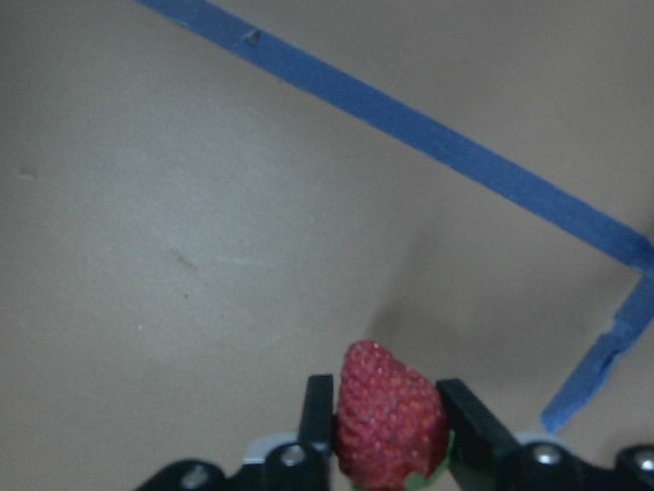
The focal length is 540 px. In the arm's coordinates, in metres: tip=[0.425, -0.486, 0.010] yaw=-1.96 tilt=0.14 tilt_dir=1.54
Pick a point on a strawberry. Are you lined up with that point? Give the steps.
Strawberry: at (390, 418)
Spot straight below the gripper: (391, 387)
Error right in the image ≈ 0.003 m
Error up in the image ≈ 0.016 m, after correcting for the viewing angle (in raw pixels, the point is below the landing spot)
Image right, in the arm's axes = (cos(yaw), sin(yaw)) = (cos(-1.96), sin(-1.96)) = (-0.379, -0.925)
Image up, in the arm's axes = (-sin(yaw), cos(yaw)) = (0.925, -0.379)
Move = error right × image right + error up × image up = 0.003 × (-0.379, -0.925) + 0.016 × (0.925, -0.379) = (0.014, -0.009) m
Target = tip + move = (0.425, -0.486) + (0.014, -0.009) = (0.439, -0.495) m
Length of the move = √(0.014² + (-0.009)²) = 0.017 m
Lined up (within 0.02 m)? 0.017 < 0.02, so yes
